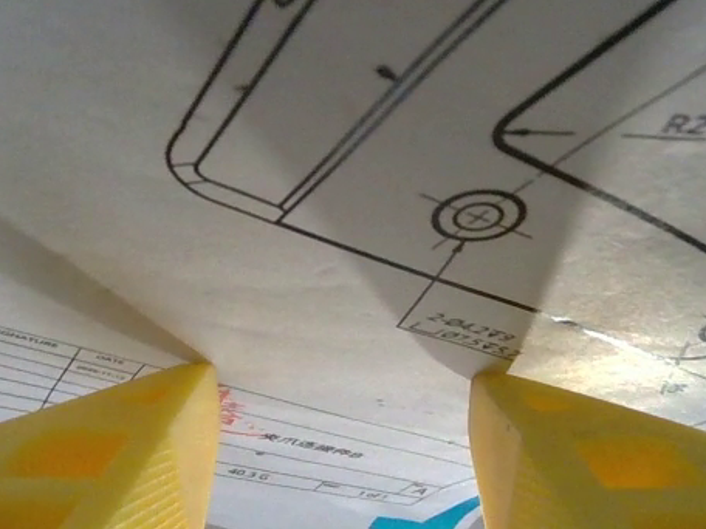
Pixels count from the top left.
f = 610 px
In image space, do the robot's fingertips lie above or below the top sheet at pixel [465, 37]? Below
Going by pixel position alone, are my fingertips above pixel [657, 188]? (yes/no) No
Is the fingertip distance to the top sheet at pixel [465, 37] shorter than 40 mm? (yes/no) No
